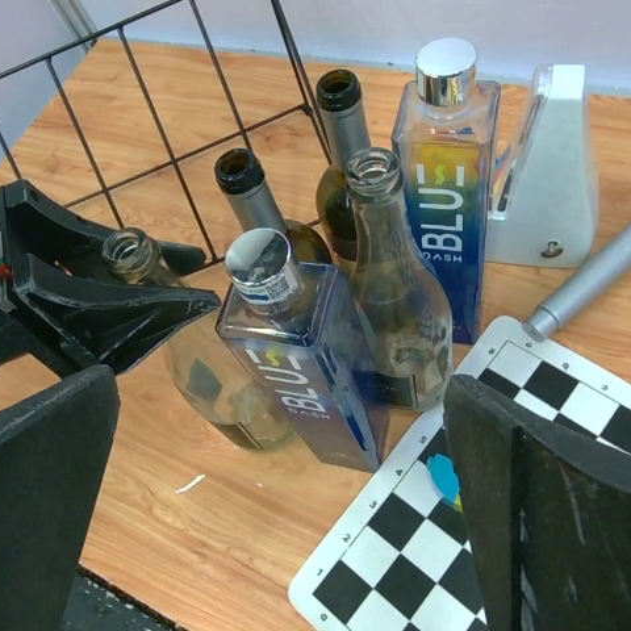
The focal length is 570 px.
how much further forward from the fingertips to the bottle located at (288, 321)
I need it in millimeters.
103 millimeters or so.
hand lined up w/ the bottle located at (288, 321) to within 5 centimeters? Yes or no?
no
